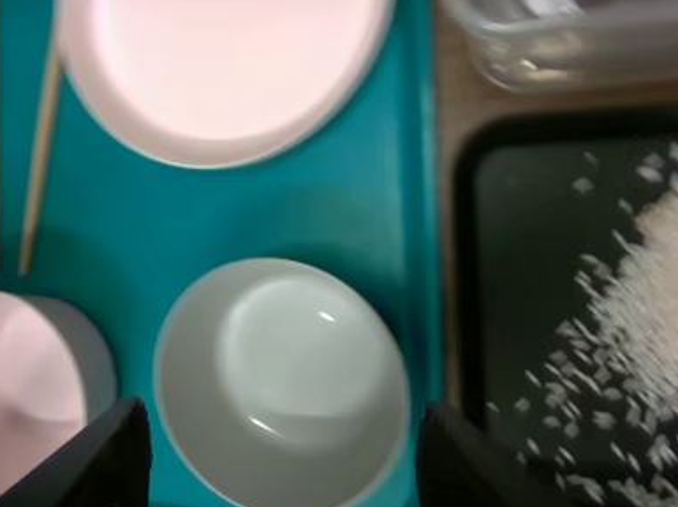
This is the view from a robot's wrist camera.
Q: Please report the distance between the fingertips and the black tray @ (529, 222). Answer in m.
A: From the end effector fingertips to the black tray @ (529, 222) it is 0.209 m.
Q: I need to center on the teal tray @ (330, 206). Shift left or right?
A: With the gripper as reference, the teal tray @ (330, 206) sits to the right.
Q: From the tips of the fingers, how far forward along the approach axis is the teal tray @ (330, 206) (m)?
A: Moving straight along its axis, the tool tip reaches the level of the teal tray @ (330, 206) after 0.201 m.
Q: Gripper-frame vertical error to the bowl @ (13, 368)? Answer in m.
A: The TCP, moving up or down in gripper coordinates to center on the bowl @ (13, 368), needs to go 0.162 m down.
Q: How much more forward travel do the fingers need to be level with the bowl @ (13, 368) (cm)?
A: The bowl @ (13, 368) lies ahead of the gripper tips, along the gripper axis, by 21.2 cm.
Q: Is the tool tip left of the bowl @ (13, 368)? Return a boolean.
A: false
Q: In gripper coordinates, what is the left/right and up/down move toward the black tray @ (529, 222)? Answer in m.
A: The in-plane displacement from the gripper axis to the black tray @ (529, 222) amounts to 0.115 m right and 0.040 m down.
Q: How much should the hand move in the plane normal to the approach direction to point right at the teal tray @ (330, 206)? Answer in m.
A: The sideways and vertical offset from the gripper's axis to the teal tray @ (330, 206) is 0.025 m right and 0.046 m down.
